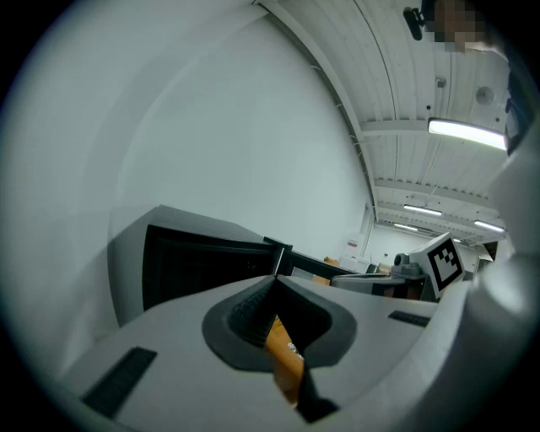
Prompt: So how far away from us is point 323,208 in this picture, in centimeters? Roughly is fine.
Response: 134

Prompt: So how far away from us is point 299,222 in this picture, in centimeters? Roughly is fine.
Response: 108

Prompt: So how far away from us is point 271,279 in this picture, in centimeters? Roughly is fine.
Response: 10

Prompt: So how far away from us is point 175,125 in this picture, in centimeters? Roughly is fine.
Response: 38

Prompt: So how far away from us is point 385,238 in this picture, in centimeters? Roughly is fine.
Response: 458

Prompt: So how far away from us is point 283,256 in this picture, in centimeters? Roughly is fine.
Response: 39

